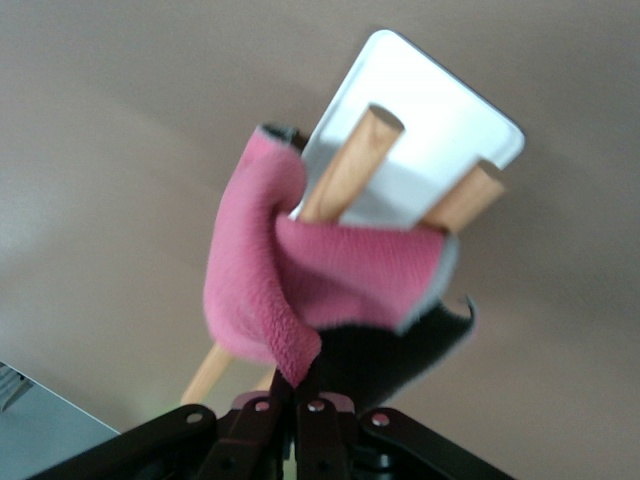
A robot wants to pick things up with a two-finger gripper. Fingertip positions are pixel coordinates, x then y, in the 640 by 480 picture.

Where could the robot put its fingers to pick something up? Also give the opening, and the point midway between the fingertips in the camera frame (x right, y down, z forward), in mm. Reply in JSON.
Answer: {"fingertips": [[329, 118], [406, 173]], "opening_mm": 38, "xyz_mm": [18, -40, 157]}

